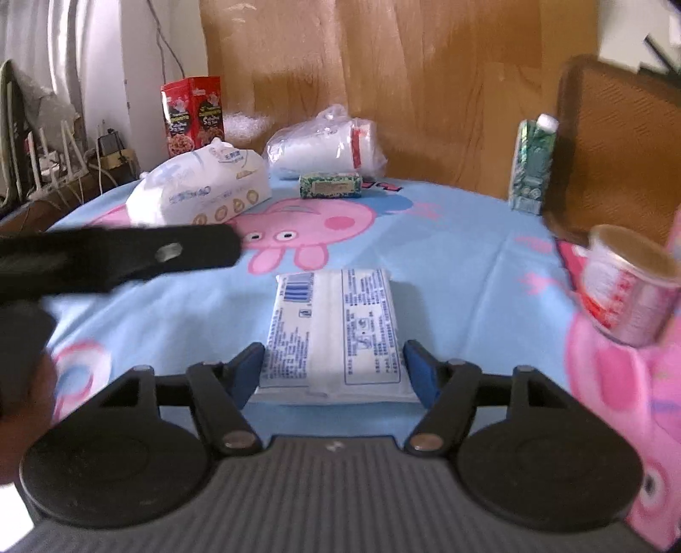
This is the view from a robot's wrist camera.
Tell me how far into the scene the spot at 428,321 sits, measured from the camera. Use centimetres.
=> 18.1 centimetres
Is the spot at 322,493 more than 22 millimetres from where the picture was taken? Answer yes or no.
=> Yes
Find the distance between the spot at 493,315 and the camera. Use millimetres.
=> 180 millimetres
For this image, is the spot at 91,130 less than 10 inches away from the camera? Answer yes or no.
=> No
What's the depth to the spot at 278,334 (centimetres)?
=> 14.6 centimetres
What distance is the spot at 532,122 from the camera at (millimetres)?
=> 301 millimetres
